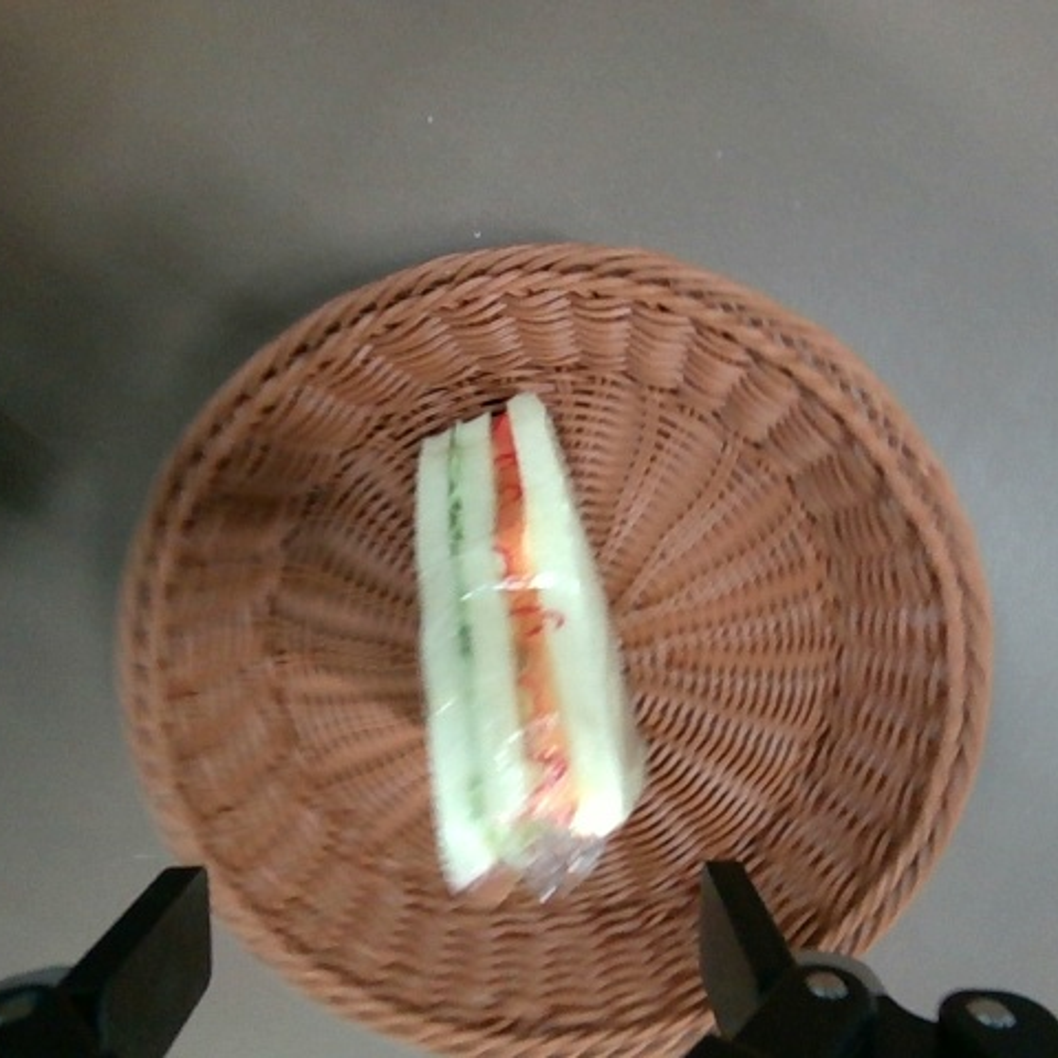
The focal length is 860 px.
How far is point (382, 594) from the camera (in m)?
0.323
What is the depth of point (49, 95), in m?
0.303
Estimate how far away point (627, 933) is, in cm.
34.0
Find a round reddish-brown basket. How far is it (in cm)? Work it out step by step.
Position in the image: (783, 541)
Opposite edges: (120, 650), (988, 650)
Span in the image = 988 - 120 = 868 px
Actual span ≈ 29.0 cm
Distance = focal length · actual span / span in the image = 860 · 29.0 / 868 = 28.7 cm
